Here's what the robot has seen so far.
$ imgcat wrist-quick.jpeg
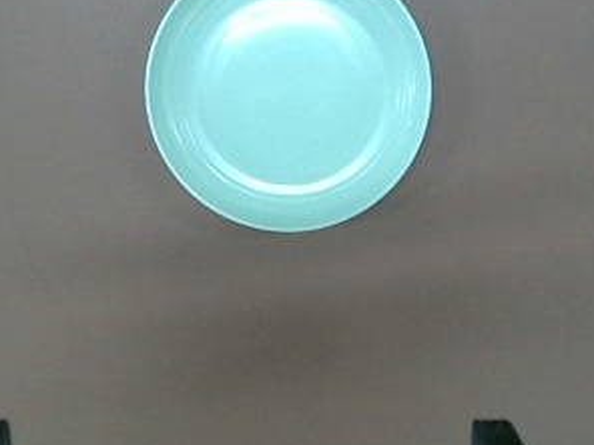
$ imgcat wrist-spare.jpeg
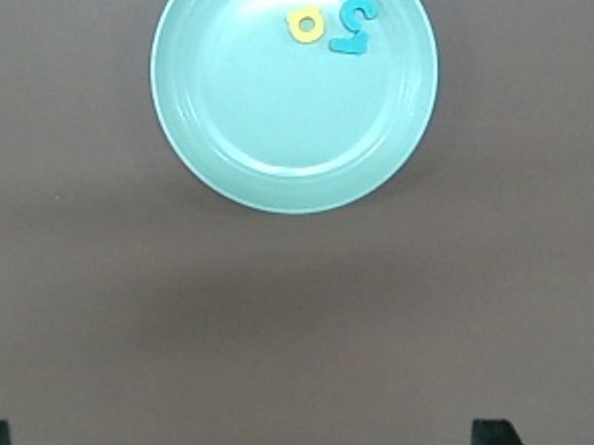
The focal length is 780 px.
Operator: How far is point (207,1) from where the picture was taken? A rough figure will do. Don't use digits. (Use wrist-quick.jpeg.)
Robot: fifty-three centimetres
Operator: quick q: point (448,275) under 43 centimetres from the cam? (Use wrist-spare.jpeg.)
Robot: nope
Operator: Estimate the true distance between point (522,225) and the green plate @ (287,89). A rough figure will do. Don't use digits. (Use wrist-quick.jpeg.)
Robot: twenty centimetres
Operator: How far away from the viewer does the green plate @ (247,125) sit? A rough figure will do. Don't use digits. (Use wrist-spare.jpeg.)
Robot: fifty-six centimetres
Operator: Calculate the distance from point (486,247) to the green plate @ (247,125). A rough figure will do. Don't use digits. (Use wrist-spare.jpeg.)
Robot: twenty centimetres
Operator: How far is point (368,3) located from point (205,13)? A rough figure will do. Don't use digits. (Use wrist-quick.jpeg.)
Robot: eleven centimetres
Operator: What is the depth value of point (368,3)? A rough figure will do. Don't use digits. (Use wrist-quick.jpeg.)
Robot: fifty-three centimetres
